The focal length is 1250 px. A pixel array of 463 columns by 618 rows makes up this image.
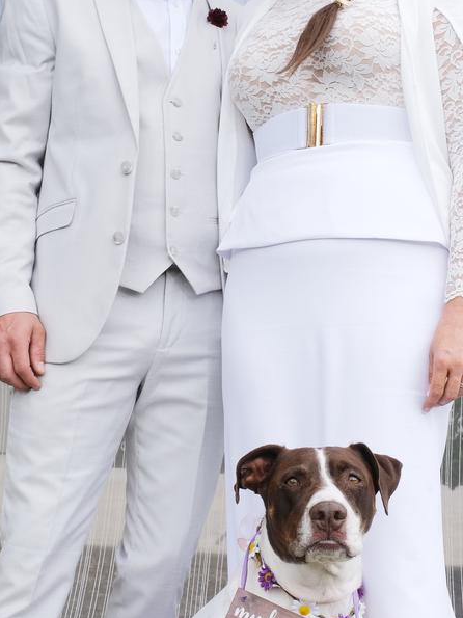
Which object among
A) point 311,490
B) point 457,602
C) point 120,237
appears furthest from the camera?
point 457,602

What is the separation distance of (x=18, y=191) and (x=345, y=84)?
0.70m

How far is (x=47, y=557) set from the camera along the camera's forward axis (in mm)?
2396

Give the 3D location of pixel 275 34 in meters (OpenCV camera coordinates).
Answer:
(0.08, -0.51, 2.31)

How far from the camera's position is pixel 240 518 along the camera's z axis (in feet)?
7.52

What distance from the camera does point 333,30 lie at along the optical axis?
2.19m

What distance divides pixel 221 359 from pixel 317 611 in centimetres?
68

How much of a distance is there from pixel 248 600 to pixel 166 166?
91cm

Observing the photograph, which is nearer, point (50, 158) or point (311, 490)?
point (311, 490)

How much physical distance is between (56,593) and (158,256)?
2.26 ft

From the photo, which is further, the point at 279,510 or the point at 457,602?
the point at 457,602

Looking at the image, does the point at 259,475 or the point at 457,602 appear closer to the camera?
the point at 259,475

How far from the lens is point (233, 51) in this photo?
2451 millimetres

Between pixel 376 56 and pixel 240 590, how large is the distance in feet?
3.08

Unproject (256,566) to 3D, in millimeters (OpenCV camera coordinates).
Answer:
(41, 413, 1997)

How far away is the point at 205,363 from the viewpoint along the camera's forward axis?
2515 millimetres

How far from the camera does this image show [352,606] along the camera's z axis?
6.54ft

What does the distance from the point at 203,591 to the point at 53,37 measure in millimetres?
1777

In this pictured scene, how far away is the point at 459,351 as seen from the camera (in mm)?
2061

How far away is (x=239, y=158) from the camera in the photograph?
2.44 meters

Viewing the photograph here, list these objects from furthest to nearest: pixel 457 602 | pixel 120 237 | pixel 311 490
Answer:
1. pixel 457 602
2. pixel 120 237
3. pixel 311 490

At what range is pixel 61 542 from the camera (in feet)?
7.94

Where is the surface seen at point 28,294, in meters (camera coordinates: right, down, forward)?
(-0.40, -0.03, 2.45)
